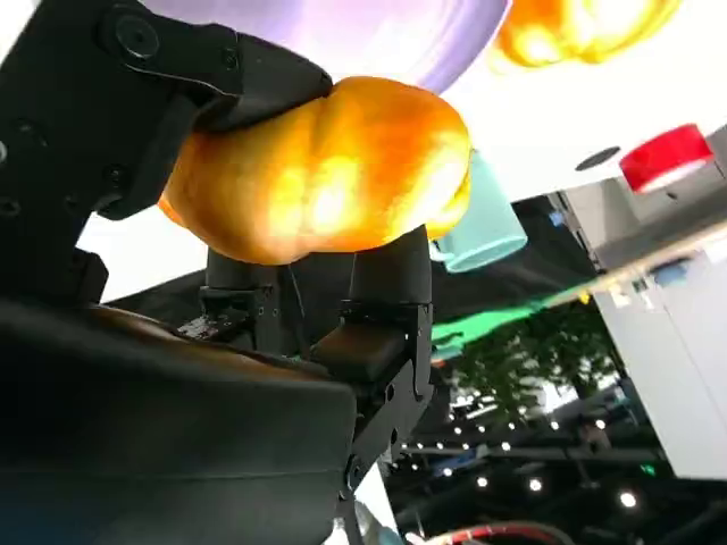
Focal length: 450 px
**Question:** Compute the depth of the spot at pixel x=551, y=409 in camera coordinates.
**Answer:** 3.87 m

**Question:** Range to the spot at pixel x=699, y=360?
**Answer:** 1.95 m

**Question:** what depth is the spot at pixel x=686, y=354 at
**Answer:** 2.00 m

**Question:** What is the true 3D distance from the spot at pixel x=686, y=354 to the spot at pixel x=644, y=375?
**Answer:** 0.28 m

**Question:** Say the depth of the spot at pixel x=644, y=268.
**Answer:** 1.72 m

**Question:** What's the z-distance of the spot at pixel x=418, y=60 from the camera?
**Answer:** 0.25 m

**Question:** distance from the spot at pixel x=418, y=60 to the spot at pixel x=289, y=304?
**Answer:** 0.64 m

**Question:** What distance is the spot at pixel x=644, y=375 from the camera at?
**Answer:** 2.24 m

